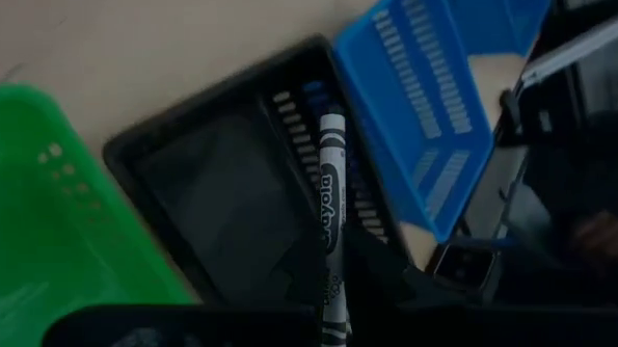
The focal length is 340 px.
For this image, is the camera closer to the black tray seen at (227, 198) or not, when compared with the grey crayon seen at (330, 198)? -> no
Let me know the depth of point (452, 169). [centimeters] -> ~27.8 centimeters
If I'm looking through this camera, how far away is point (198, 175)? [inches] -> ~6.9 inches
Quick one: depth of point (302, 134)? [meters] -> ~0.200 meters
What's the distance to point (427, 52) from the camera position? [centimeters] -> ~25.6 centimeters
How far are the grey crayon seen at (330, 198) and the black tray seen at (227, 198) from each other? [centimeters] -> ~9.6 centimeters
